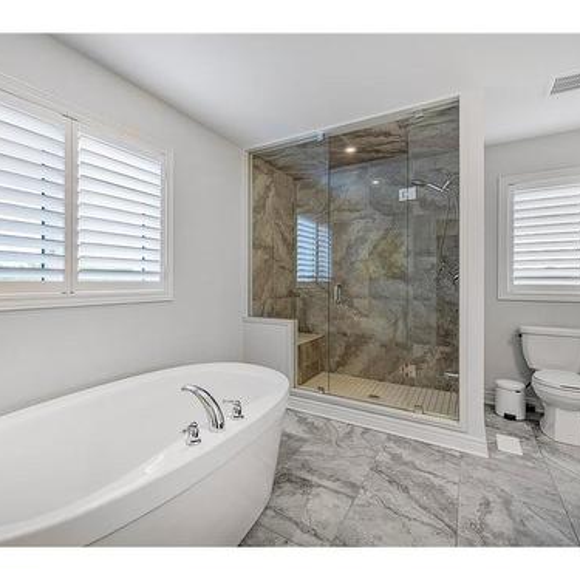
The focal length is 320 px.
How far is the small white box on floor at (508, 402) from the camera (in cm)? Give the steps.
Opposite edges: (509, 379), (509, 419)
True span: about 32.8 cm
Span in pixels = 419 - 379 = 40 px
Distance from the camera = focal length * true span / span in pixels = 320 * 32.8 / 40 = 262.4 cm
